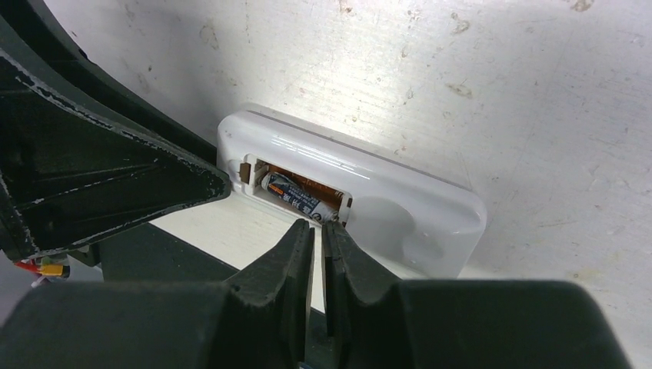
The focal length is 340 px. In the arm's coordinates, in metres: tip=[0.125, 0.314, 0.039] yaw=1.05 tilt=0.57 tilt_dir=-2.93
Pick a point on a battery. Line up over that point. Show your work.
Battery: pixel (277, 184)
Spot straight below the gripper: (321, 218)
Error right in the image ≈ -0.026 m
Error up in the image ≈ 0.011 m
Image right, in the arm's axes = (cos(yaw), sin(yaw)) = (cos(1.05), sin(1.05)) = (0.498, 0.867)
Image up, in the arm's axes = (-sin(yaw), cos(yaw)) = (-0.867, 0.498)
Move = error right · image right + error up · image up = -0.026 · (0.498, 0.867) + 0.011 · (-0.867, 0.498) = (-0.022, -0.017) m
Target = tip + move = (0.125, 0.314) + (-0.022, -0.017) = (0.103, 0.297) m
Length of the move = √((-0.022)² + (-0.017)²) = 0.028 m
Lined up before moving (within 0.02 m)? 0.028 ≥ 0.02, so no
